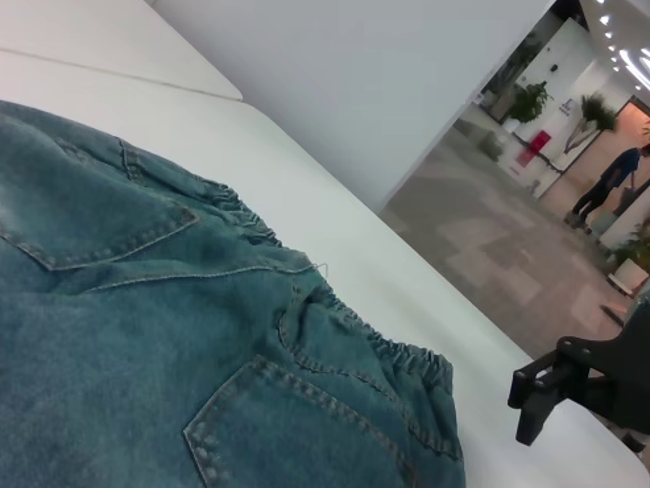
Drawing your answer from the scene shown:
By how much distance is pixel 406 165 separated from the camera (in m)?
0.88

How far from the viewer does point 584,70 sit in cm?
524.4

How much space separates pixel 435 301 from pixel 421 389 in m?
0.26

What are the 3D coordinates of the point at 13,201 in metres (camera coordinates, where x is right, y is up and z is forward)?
(-0.156, 0.021, 0.407)

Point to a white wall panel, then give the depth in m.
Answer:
(379, 42), 0.870 m

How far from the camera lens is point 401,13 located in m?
0.86

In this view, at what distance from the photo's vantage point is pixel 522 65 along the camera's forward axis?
17.598 ft

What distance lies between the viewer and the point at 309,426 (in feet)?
1.34

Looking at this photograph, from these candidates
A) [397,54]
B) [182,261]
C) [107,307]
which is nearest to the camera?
[107,307]

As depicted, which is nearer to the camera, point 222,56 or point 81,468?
point 81,468

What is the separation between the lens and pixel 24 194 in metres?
0.42

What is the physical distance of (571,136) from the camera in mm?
5332

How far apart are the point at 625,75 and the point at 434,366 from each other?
203.78 inches

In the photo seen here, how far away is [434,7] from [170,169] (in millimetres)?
419

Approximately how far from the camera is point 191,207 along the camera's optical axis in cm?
51.4

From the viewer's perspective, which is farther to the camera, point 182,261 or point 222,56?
point 222,56

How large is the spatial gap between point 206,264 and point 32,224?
89mm

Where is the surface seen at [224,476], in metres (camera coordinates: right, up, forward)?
(-0.043, -0.100, 0.343)
